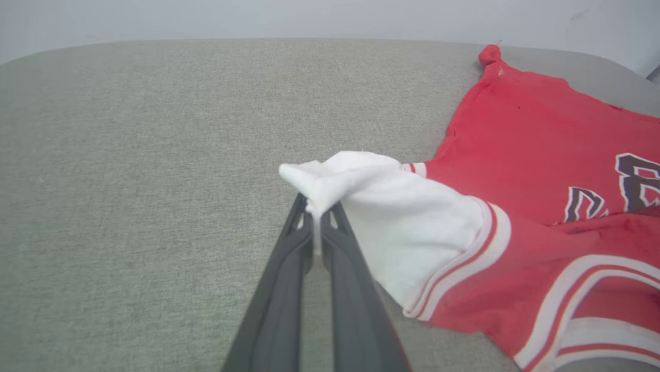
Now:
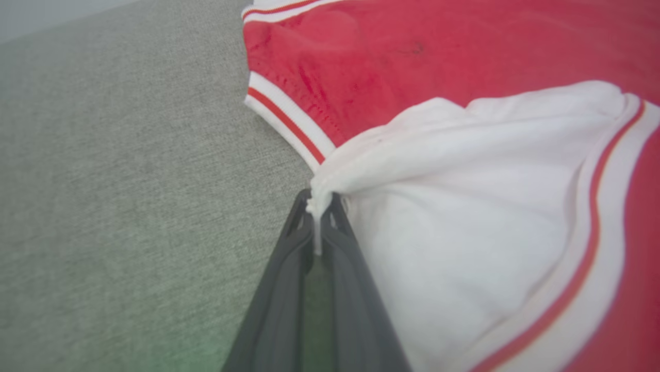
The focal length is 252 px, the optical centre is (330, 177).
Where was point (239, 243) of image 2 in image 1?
[275, 161]
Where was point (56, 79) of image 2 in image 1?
[185, 71]
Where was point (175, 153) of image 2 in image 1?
[250, 120]
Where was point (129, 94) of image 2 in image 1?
[229, 88]
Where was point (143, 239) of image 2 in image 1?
[228, 150]
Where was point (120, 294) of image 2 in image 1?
[213, 168]
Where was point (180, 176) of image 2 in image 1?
[251, 130]
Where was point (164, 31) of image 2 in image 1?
[252, 61]
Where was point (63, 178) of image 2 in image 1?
[188, 117]
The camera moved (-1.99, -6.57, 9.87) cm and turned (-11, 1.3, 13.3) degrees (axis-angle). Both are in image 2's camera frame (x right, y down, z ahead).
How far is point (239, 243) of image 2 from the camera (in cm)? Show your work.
Same point in image 1: (275, 161)
Lens distortion: small
Corrected for the turn = (275, 161) rotated by (11, -1.3, -13.3) degrees = (259, 126)
Shift in y = 126 - 243 = -117 px
Pixels from centre = 126 - 177 = -51 px
Depth = (focal length * move down - pixels from centre * move ahead) / shift = (252 * (-6.57) - (-51) * 9.87) / (-117) = (-1655.64 - (-503.37)) / (-117) = -1152.27 / (-117) = 9.8 cm
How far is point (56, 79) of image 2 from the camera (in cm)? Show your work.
Same point in image 1: (185, 71)
Lens distortion: too large to triangulate
Depth by eye ~ 15.5 cm
